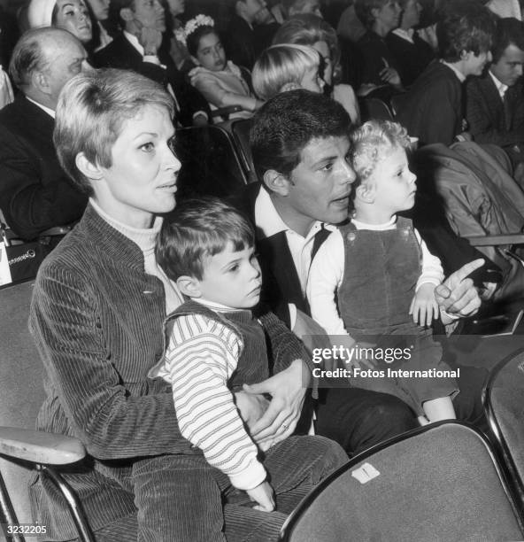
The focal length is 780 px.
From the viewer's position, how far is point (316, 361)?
157 cm

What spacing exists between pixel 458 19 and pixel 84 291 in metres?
2.37

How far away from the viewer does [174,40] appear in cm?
337

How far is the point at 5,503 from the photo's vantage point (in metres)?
1.34

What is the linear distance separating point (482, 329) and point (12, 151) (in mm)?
1310

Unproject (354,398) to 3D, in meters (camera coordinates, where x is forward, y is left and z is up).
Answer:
(1.58, -0.19, -0.26)

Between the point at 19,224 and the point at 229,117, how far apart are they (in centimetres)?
150

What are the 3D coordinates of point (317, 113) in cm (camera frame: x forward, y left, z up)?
(165, -12, 33)

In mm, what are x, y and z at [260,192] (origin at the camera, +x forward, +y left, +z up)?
(1782, 3, 179)

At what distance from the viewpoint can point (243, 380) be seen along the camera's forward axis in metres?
1.33

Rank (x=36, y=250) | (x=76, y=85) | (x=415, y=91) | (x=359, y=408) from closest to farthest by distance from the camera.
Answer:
(x=76, y=85) < (x=359, y=408) < (x=36, y=250) < (x=415, y=91)

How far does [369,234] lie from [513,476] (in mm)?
651

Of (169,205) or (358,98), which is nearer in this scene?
(169,205)

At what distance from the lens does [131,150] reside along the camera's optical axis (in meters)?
1.30

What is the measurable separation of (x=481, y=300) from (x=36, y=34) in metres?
1.38

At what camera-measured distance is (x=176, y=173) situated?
1373mm

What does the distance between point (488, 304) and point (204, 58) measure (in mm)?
1899

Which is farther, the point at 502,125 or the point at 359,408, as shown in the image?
the point at 502,125

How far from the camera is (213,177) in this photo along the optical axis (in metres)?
2.66

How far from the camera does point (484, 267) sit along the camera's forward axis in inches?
80.7

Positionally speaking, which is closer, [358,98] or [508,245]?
[508,245]

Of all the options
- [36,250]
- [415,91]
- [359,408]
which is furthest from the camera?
[415,91]

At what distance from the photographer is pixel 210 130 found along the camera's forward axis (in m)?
2.72
